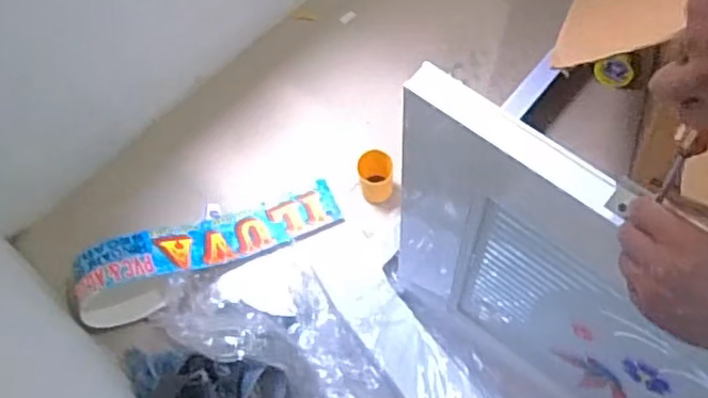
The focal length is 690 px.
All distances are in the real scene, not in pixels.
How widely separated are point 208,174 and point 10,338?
1.362 ft

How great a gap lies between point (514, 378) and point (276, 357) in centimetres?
36.4

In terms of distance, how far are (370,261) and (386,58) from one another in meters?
0.477

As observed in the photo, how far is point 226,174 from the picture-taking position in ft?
4.139

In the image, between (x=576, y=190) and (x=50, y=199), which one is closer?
(x=576, y=190)

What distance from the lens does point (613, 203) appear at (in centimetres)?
57.3

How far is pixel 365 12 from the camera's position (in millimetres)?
1422

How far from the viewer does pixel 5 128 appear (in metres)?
1.126

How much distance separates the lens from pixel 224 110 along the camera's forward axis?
53.67 inches

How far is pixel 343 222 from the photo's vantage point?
3.929 feet

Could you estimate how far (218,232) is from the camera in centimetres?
119.5

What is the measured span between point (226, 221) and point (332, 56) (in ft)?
1.363

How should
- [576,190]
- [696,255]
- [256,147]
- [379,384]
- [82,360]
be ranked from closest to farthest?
1. [696,255]
2. [576,190]
3. [379,384]
4. [82,360]
5. [256,147]

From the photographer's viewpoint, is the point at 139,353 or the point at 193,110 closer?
the point at 139,353

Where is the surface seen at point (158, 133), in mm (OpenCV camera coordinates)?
(-368, -123, 1302)

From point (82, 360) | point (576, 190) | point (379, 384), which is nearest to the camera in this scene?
point (576, 190)

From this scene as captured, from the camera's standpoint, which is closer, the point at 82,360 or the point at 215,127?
the point at 82,360

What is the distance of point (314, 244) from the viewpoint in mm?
1201

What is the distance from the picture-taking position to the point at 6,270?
46.01 inches

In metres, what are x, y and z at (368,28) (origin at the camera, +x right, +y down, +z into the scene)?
(0.031, -0.354, 1.412)

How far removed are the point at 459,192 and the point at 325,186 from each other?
242mm

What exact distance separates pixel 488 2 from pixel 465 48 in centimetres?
12.5

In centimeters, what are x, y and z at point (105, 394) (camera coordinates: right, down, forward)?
(-41.2, 32.4, 116.4)
